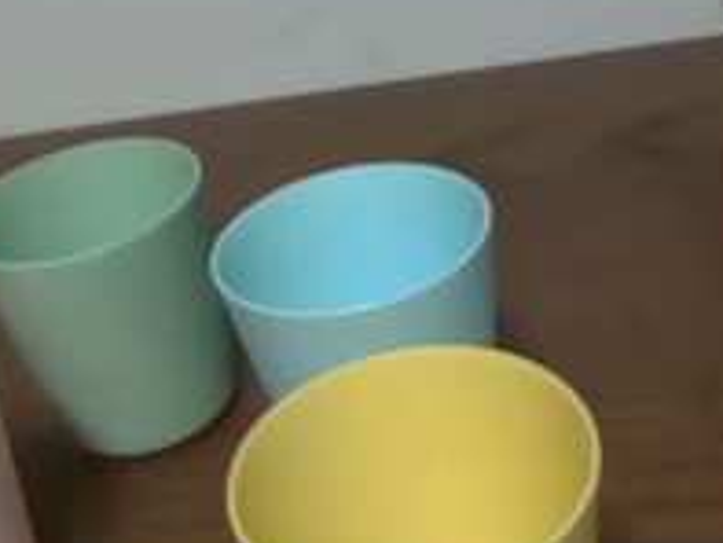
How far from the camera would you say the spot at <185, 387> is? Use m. 0.390
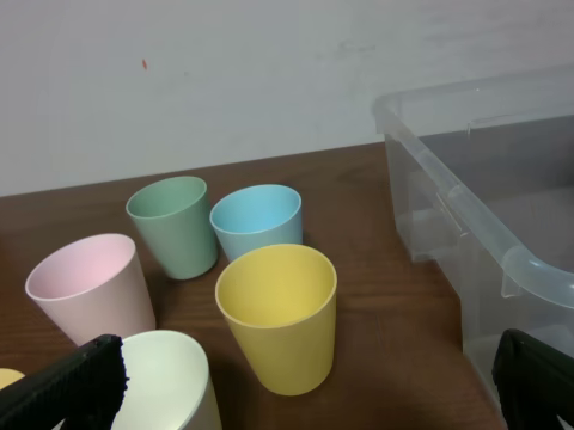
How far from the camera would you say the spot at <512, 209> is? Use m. 0.393
